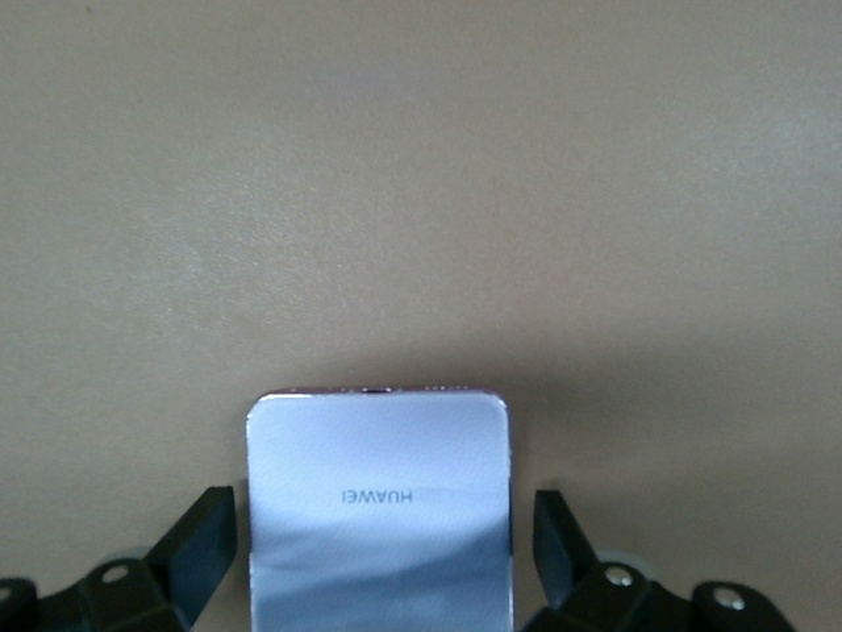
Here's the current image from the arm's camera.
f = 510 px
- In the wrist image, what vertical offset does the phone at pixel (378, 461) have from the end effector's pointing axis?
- up 2.2 centimetres
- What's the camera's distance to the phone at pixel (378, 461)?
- 14.2 centimetres
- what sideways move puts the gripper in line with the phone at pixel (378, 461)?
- left 0.2 centimetres
